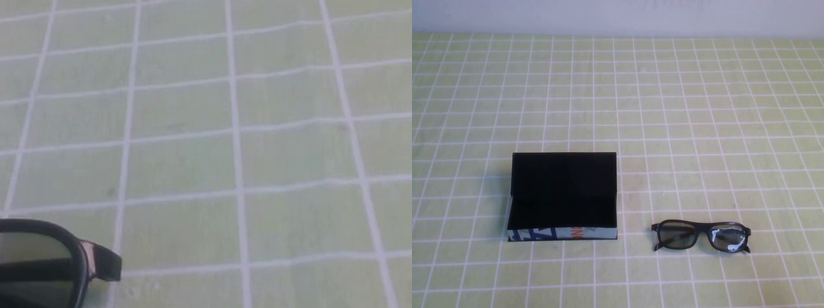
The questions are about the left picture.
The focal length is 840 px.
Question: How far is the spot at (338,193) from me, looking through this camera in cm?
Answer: 34

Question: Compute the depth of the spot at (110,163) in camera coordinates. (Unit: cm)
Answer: 37

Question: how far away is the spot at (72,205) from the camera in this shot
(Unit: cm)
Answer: 35

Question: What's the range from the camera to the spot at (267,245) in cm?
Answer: 32

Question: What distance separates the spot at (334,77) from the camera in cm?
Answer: 40

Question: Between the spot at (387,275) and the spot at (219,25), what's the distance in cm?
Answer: 19

